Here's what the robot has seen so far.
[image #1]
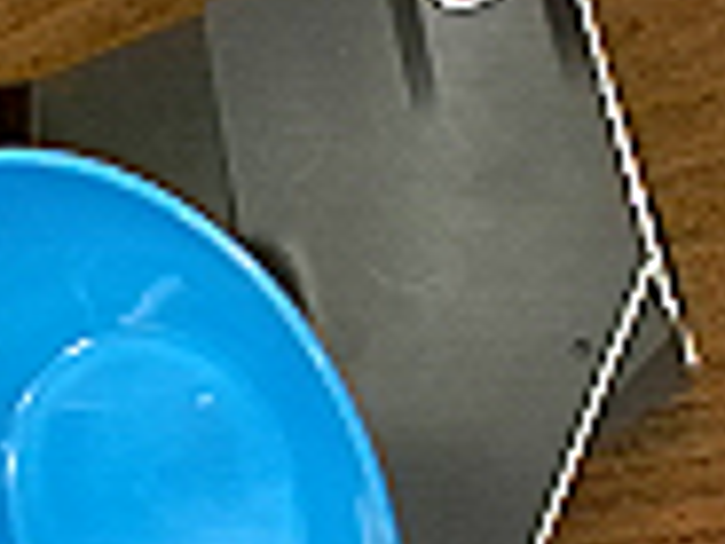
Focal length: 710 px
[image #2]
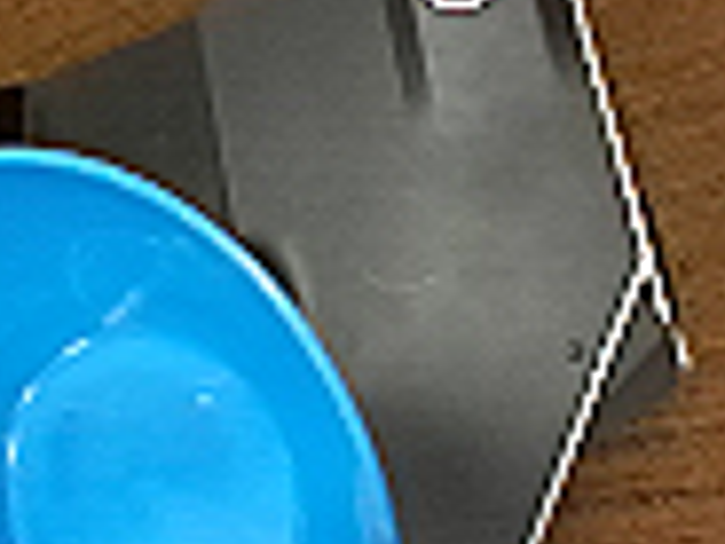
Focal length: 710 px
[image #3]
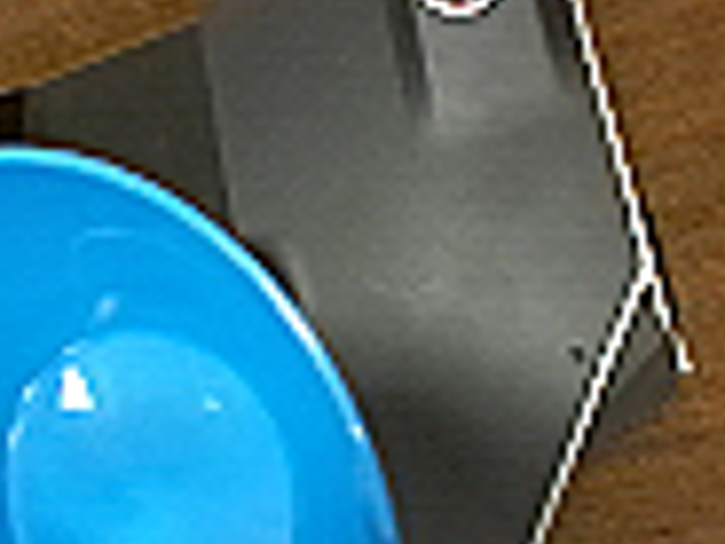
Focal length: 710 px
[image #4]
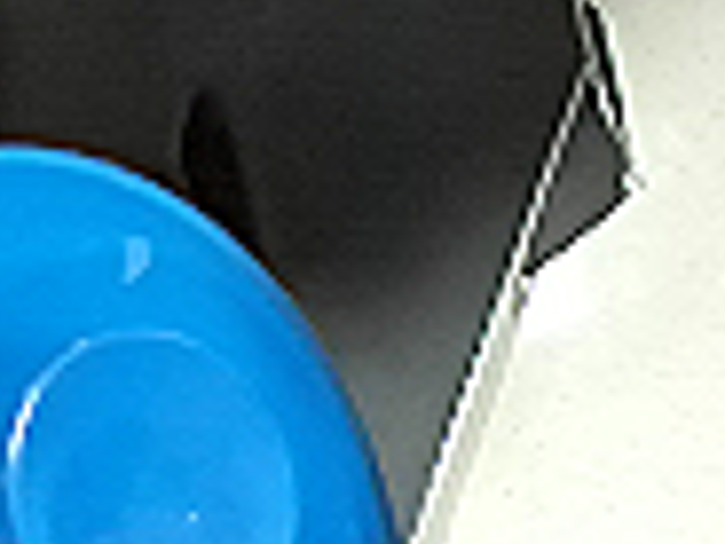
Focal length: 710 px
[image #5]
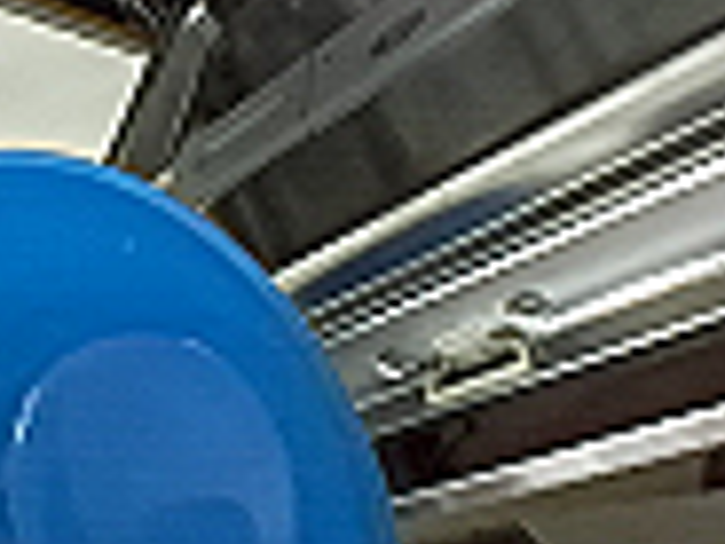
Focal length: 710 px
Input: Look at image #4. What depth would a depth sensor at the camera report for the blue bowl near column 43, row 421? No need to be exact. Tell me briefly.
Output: 18 centimeters or so.
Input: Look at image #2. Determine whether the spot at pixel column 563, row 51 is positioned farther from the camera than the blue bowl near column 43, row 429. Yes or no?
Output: yes
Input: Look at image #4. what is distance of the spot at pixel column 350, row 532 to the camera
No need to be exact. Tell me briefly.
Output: 15 centimeters or so.
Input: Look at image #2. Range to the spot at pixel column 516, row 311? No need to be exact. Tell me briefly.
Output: Somewhere near 41 centimeters.
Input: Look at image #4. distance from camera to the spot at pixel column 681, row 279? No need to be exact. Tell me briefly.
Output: Depth: 68 centimeters.
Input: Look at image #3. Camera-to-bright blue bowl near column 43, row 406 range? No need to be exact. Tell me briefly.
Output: 19 centimeters from the camera.
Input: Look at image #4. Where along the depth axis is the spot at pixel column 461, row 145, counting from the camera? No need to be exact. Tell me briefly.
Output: 40 centimeters, roughly.
